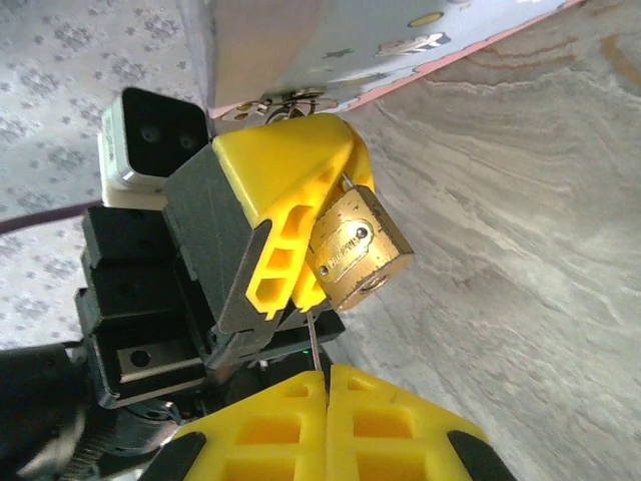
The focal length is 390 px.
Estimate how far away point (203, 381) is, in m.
0.155
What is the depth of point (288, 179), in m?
0.109
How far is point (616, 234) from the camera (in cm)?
8.5
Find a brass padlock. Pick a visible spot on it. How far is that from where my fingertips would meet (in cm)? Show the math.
Where the fingertips would meet: at (326, 389), depth ~ 9.3 cm
Brass padlock: at (359, 250), depth ~ 11.1 cm
Ahead = object depth - fingertip depth = 11.1 - 9.3 = 1.8 cm
Right of the fingertips ~ 1.0 cm
Down from the fingertips ~ -3.3 cm
Distance = sqrt(ahead**2 + right**2 + down**2) = sqrt(1.8**2 + 1.0**2 + (-3.3)**2) = 3.9 cm
